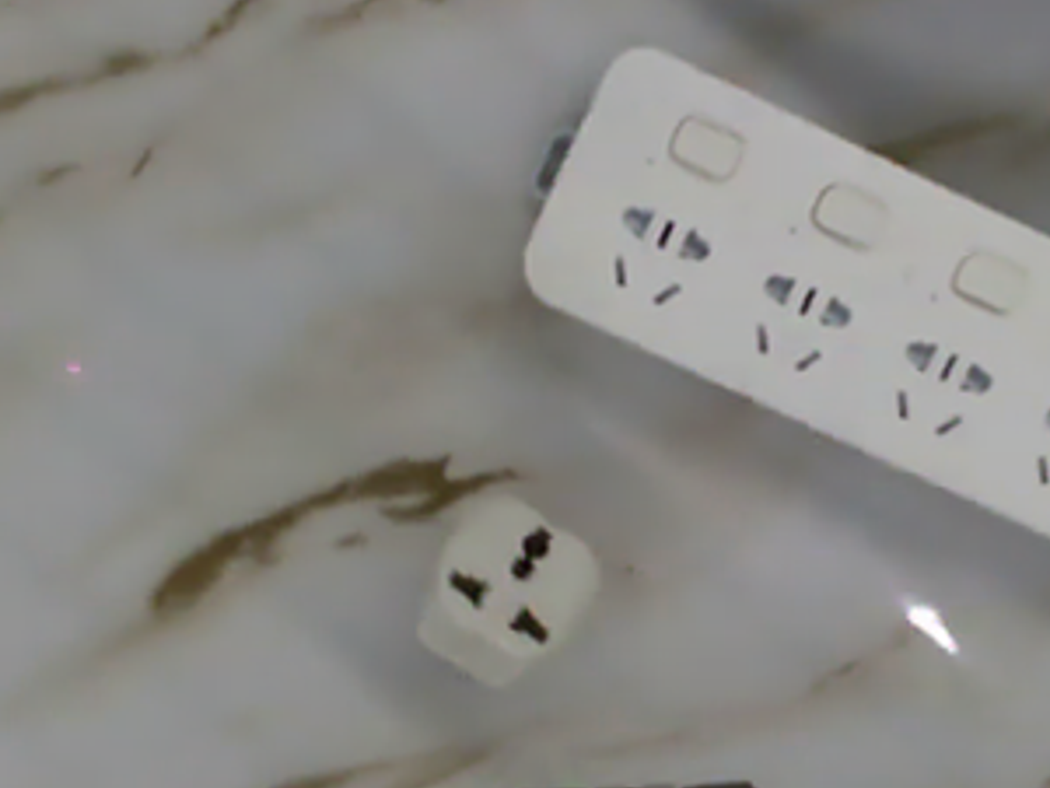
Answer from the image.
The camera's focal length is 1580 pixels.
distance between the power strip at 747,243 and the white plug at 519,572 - 0.110 metres.
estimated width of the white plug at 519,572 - 0.040 metres.
